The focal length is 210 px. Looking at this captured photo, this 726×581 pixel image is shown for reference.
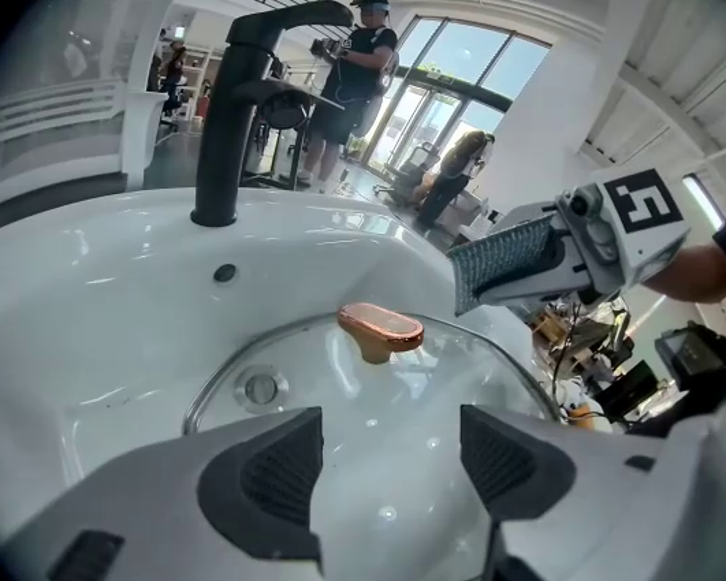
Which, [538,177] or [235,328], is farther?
[538,177]

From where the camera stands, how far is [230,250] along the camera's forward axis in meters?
0.173

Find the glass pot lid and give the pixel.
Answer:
(363,410)

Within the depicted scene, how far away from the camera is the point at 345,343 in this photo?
0.284 meters

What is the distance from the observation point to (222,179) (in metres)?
0.155

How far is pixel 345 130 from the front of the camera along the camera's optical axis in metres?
1.602

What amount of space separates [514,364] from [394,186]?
3.579 m

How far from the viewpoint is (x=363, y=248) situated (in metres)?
0.300

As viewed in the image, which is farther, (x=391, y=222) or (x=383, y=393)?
(x=391, y=222)

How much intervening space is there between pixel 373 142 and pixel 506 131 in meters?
2.737

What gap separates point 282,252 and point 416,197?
3420 millimetres

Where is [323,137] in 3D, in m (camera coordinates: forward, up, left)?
(1.603, 1.358, 0.381)

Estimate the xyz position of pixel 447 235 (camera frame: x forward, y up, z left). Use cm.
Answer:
(292.5, 85.9, -128.3)

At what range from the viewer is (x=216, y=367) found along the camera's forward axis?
199mm

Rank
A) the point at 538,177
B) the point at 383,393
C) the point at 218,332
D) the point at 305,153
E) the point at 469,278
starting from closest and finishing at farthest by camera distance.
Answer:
the point at 469,278 < the point at 218,332 < the point at 383,393 < the point at 305,153 < the point at 538,177

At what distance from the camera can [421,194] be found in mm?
3080

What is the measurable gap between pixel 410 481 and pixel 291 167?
1.920 m

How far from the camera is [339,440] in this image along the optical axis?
17.9cm
